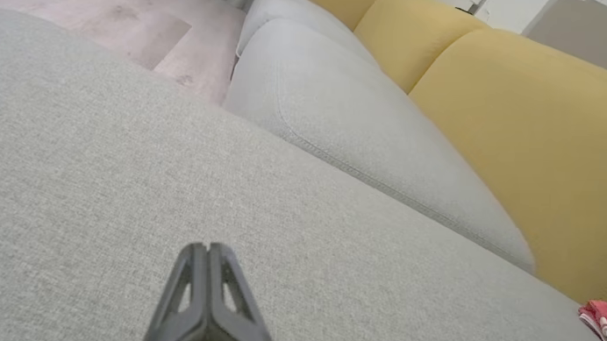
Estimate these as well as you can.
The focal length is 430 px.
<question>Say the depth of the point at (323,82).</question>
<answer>About 0.905 m.</answer>
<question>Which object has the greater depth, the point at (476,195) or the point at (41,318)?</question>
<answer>The more distant is the point at (476,195).</answer>
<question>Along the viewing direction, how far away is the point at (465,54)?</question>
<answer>Estimated at 1.554 m.</answer>
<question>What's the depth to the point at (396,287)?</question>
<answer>Approximately 0.319 m.</answer>
